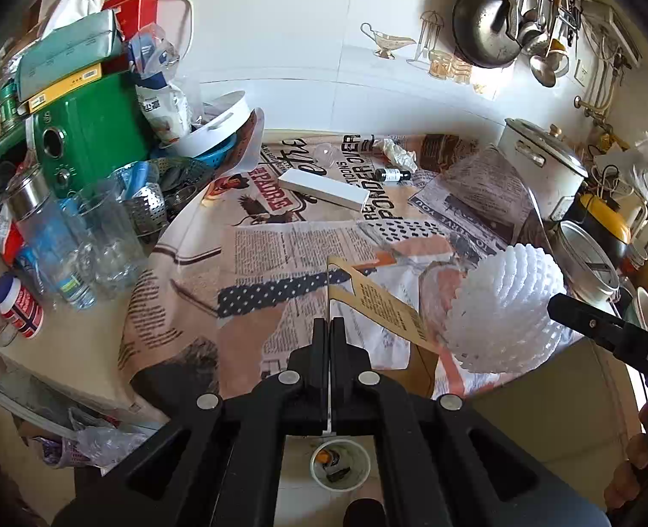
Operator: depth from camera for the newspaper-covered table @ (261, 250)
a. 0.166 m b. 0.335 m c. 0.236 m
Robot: b
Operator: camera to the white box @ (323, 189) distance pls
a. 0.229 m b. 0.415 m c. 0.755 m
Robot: b
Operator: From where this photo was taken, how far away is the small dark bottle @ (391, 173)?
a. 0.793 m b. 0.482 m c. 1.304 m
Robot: b
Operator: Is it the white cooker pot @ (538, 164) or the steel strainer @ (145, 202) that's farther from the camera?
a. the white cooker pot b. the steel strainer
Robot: a
